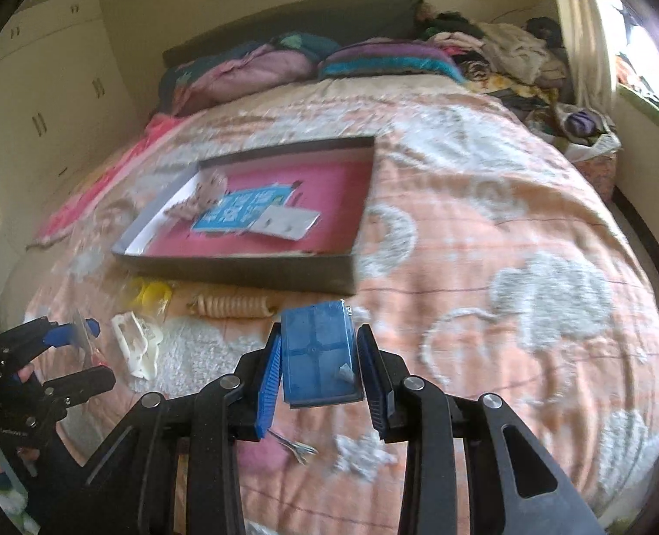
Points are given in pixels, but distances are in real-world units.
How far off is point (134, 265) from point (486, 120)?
2.159 ft

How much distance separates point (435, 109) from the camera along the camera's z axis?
1.613ft

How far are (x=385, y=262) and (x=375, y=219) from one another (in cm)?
5.5

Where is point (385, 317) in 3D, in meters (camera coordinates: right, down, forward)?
(0.040, 0.036, 0.185)

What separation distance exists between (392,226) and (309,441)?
191 mm

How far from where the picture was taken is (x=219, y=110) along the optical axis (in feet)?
3.255

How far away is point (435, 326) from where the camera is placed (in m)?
0.172

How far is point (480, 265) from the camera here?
196 mm

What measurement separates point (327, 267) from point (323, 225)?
85 millimetres

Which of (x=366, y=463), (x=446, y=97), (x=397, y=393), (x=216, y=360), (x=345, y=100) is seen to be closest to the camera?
(x=397, y=393)

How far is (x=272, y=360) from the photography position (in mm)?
94

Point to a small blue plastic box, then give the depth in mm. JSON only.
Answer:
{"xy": [317, 357], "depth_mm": 101}

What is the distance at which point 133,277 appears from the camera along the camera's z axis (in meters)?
0.239

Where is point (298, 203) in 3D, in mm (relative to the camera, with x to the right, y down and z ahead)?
(-35, -72, 290)

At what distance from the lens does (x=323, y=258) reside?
17.5cm

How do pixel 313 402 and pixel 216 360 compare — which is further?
pixel 216 360

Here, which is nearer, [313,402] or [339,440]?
[313,402]

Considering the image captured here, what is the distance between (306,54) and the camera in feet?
3.242
